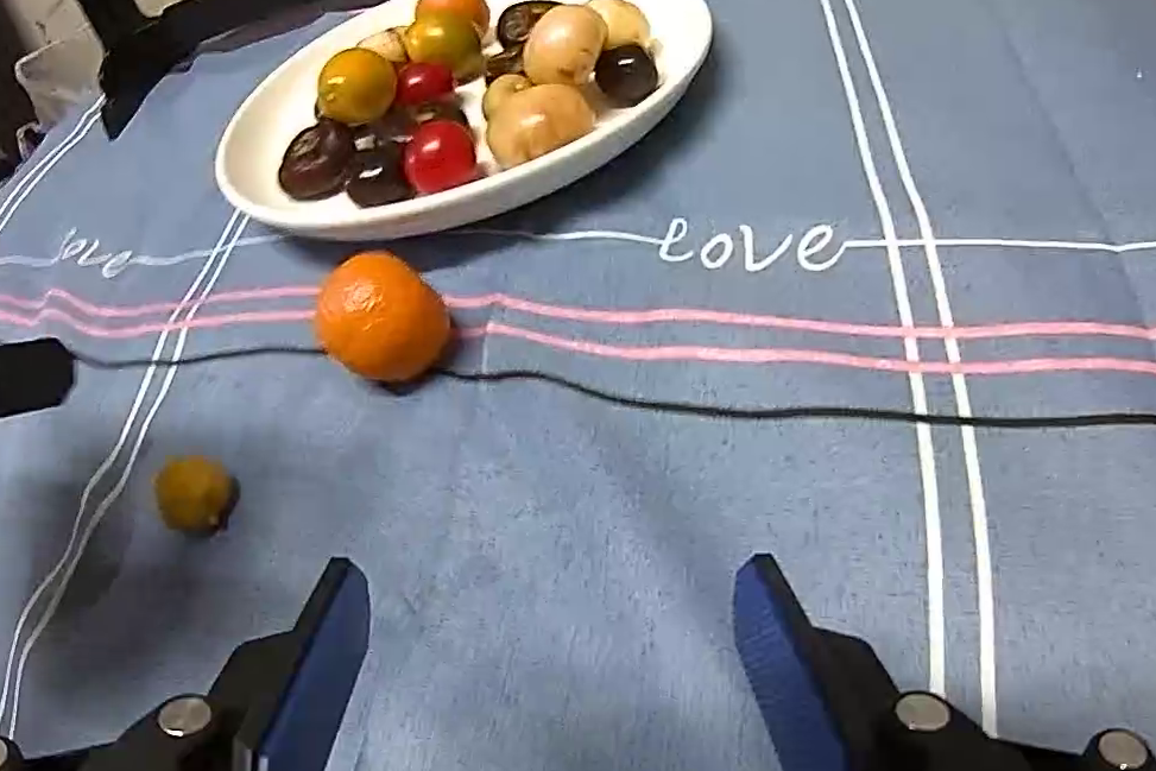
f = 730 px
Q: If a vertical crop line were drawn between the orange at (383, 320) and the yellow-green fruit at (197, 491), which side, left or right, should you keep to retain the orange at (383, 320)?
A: right
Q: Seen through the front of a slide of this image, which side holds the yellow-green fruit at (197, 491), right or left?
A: left
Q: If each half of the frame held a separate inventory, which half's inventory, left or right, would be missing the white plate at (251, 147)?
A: right
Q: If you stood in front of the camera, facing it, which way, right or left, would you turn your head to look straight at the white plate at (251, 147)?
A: right
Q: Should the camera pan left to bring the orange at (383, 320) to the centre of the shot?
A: yes
